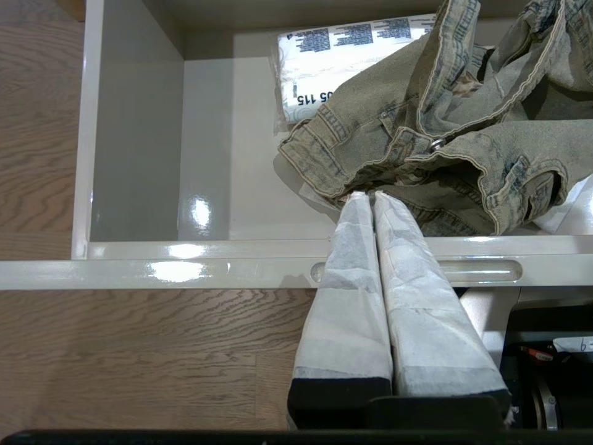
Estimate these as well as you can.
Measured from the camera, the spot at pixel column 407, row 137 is 13 inches away.
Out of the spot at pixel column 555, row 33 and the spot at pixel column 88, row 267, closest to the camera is the spot at pixel column 88, row 267.
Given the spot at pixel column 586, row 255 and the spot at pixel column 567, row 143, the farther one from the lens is the spot at pixel column 567, row 143.
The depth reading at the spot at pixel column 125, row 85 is 16 inches.
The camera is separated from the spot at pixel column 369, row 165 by 16 inches.
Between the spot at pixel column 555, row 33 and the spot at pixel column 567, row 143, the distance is 4 inches.
